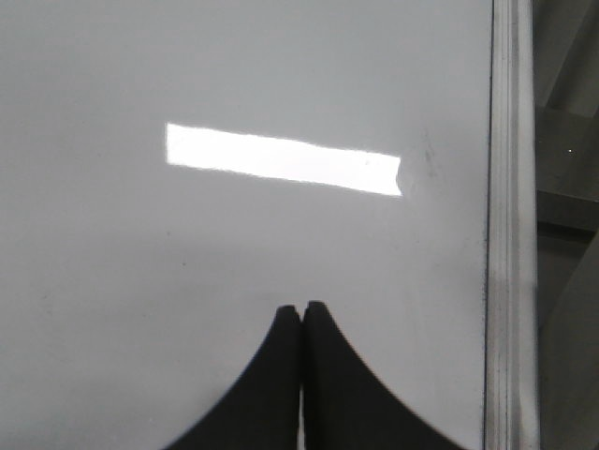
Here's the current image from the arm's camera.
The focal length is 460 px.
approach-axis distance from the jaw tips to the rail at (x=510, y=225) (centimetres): 7.3
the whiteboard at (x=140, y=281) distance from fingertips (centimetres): 7.3
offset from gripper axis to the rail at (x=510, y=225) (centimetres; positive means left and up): (-8.4, 0.2)
